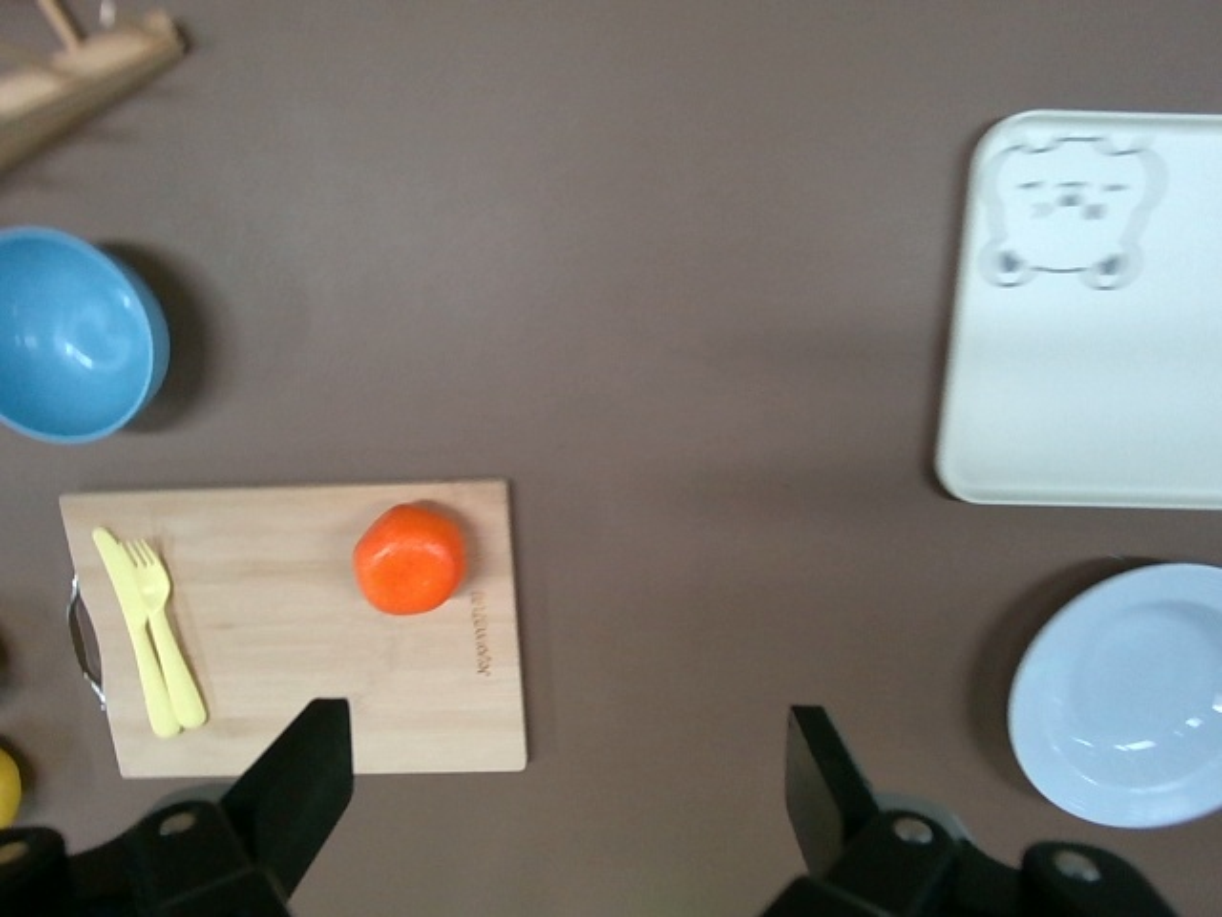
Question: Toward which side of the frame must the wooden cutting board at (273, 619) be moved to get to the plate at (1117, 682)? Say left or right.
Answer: right

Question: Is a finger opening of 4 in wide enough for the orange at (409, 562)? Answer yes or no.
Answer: yes

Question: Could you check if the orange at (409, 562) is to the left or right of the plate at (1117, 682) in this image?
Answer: left

